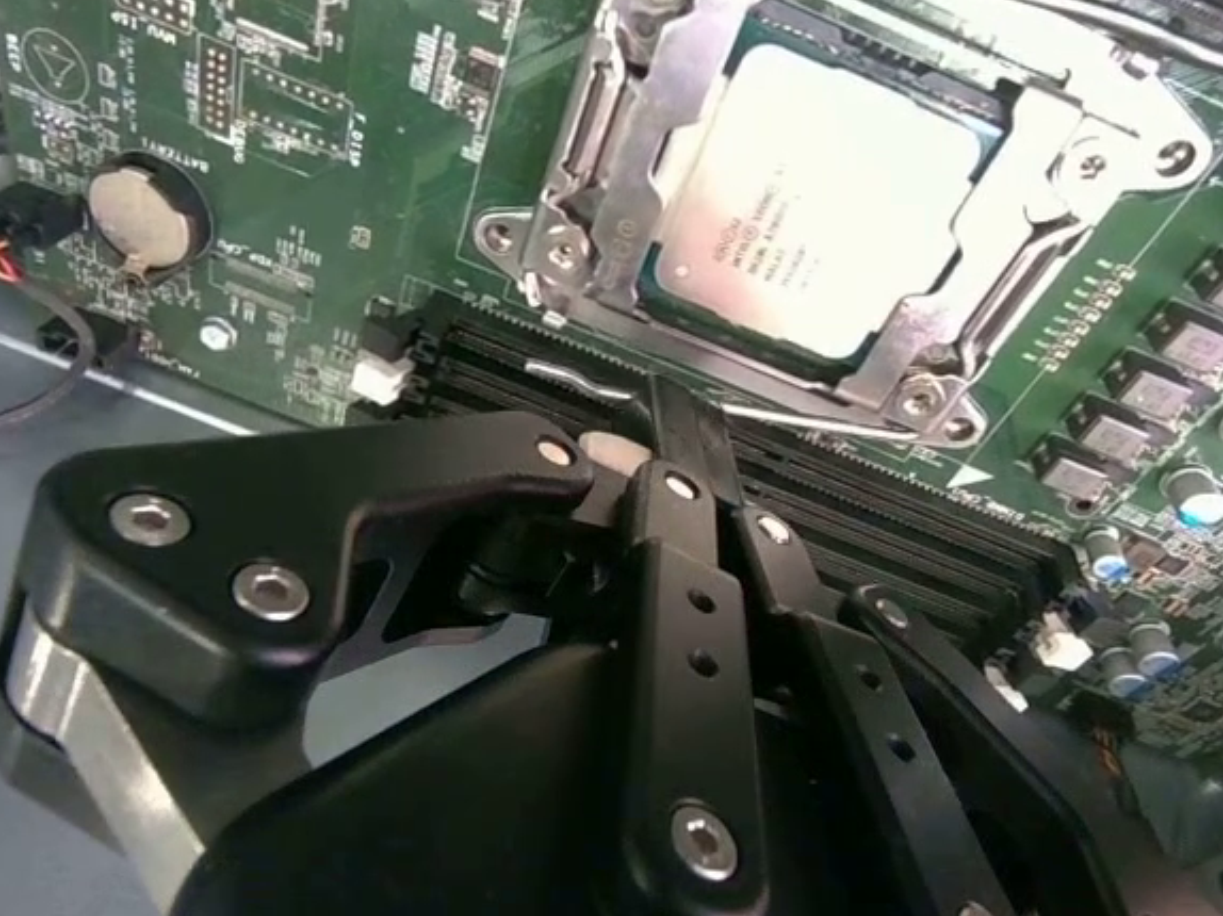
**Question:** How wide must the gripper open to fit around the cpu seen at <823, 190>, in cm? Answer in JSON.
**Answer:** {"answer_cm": 4.5}

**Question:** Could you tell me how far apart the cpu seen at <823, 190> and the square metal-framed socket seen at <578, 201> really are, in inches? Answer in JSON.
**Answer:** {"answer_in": 1.6}

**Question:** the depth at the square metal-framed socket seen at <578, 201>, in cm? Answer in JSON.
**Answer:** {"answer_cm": 14.6}

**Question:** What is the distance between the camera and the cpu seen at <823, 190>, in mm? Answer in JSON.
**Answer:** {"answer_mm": 133}

